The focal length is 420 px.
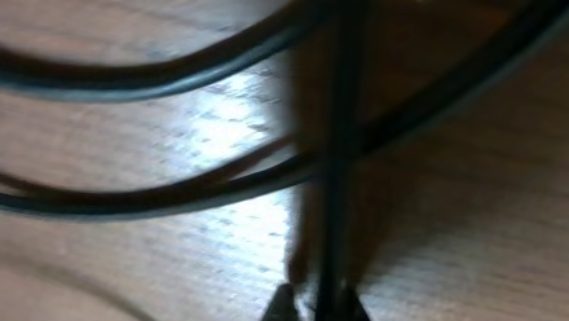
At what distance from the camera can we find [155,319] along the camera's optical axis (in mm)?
115

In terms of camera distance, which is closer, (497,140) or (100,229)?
(497,140)

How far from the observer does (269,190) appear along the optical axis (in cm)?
8.5

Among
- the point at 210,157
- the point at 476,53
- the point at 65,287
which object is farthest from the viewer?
the point at 65,287

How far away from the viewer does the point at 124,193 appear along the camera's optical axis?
94 mm

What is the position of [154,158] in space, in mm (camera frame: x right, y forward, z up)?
(-26, 87, 0)

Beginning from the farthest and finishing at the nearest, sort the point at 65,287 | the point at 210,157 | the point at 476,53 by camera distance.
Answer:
the point at 65,287
the point at 210,157
the point at 476,53

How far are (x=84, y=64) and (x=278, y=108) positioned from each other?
37mm

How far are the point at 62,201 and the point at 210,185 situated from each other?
38 millimetres

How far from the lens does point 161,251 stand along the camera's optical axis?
0.101 m

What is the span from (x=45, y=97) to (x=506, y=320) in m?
0.109

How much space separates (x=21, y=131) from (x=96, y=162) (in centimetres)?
1.7

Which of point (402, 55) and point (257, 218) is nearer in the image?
point (402, 55)

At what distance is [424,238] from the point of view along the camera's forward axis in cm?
8.4

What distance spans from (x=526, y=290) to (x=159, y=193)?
0.268ft

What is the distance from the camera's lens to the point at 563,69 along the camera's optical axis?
0.063 m

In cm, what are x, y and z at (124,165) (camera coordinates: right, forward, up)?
(-3.3, 9.0, -0.1)

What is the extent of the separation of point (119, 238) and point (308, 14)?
0.228ft

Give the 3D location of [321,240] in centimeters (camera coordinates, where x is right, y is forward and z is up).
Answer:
(0.8, 9.0, -1.7)

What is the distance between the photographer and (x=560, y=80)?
64mm

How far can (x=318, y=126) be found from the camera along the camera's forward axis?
76 mm

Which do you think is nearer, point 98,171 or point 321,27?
point 321,27

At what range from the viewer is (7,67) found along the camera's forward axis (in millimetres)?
83
